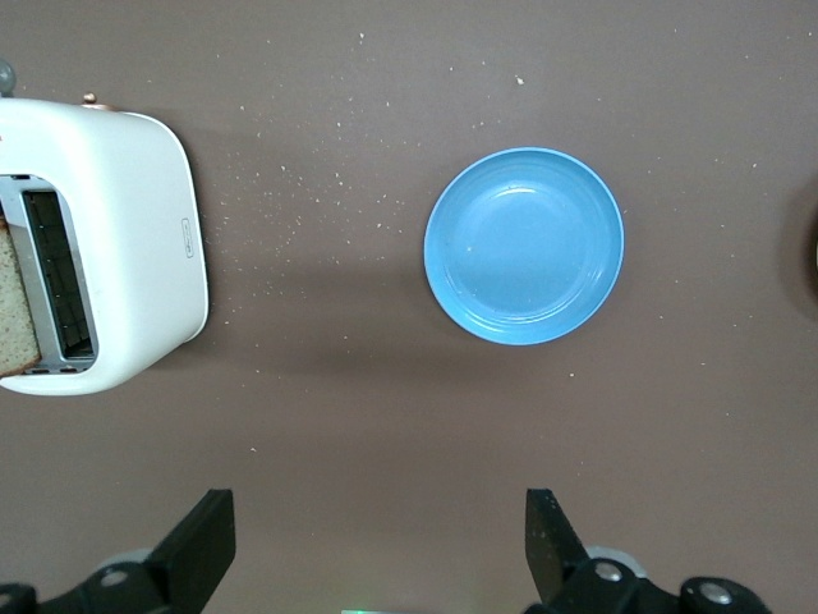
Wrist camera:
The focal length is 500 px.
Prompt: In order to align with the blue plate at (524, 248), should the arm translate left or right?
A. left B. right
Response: B.

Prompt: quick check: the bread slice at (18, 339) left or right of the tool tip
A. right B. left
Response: B.

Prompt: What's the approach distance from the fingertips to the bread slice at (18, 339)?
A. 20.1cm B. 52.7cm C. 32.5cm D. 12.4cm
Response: A.

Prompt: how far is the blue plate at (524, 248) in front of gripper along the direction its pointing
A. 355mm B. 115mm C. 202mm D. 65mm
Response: A.

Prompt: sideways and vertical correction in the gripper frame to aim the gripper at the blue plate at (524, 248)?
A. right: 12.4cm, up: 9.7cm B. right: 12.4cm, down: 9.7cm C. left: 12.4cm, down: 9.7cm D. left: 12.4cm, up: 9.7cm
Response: A.

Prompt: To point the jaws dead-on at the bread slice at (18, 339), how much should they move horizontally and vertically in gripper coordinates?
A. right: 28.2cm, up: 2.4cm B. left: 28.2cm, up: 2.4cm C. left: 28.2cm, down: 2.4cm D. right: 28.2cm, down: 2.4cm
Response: B.

